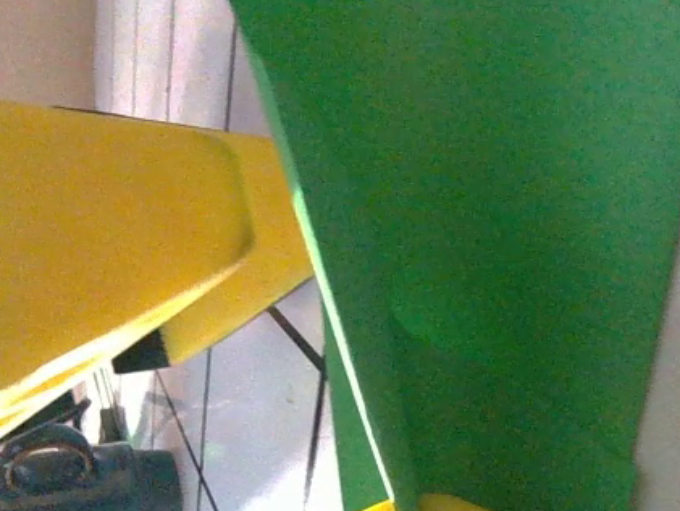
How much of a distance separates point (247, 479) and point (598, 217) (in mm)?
169

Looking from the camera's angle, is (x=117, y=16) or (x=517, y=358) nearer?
(x=517, y=358)

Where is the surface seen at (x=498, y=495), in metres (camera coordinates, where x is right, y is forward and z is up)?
(0.023, 0.090, -0.035)

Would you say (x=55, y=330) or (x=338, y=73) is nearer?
(x=55, y=330)

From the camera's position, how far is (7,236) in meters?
0.065

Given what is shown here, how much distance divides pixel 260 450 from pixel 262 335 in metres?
0.037

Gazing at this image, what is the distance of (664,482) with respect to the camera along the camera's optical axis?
0.071 m

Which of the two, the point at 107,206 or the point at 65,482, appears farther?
the point at 65,482

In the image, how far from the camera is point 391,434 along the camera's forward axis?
82 millimetres

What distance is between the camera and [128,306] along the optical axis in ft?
0.231

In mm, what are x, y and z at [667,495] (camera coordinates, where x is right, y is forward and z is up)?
(39, 71, -29)

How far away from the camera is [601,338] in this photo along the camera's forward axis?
79 mm

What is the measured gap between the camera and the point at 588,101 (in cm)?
8.0

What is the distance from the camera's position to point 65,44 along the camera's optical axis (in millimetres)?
619

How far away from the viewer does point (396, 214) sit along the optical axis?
10.0 cm

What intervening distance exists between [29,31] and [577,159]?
63.5 cm

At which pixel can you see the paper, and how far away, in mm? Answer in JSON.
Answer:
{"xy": [533, 144], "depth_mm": 87}
